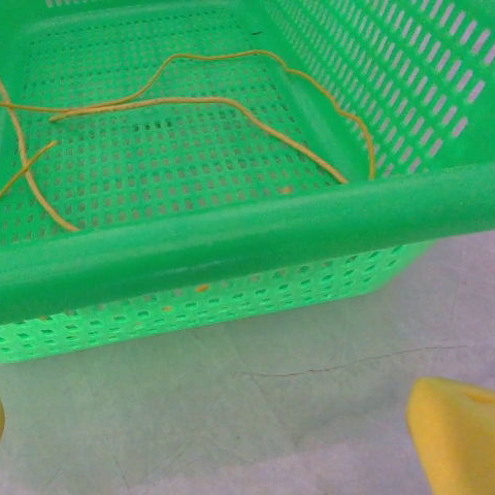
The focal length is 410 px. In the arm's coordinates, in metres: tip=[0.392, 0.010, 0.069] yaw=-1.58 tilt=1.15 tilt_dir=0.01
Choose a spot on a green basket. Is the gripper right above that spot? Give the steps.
Green basket: at (194, 239)
Where the gripper would land: (210, 460)
Error right in the image ≈ 0.001 m
Error up in the image ≈ 0.015 m
Image right, in the arm's axes = (cos(yaw), sin(yaw)) = (cos(-1.58), sin(-1.58)) = (-0.009, -1.000)
Image up, in the arm's axes = (-sin(yaw), cos(yaw)) = (1.000, -0.009)
Move = error right × image right + error up × image up = 0.001 × (-0.009, -1.000) + 0.015 × (1.000, -0.009) = (0.015, -0.001) m
Target = tip + move = (0.392, 0.010) + (0.015, -0.001) = (0.407, 0.009) m
Length of the move = √(0.015² + (-0.001)²) = 0.015 m
Lined up (within 0.02 m)? 0.015 < 0.02, so yes
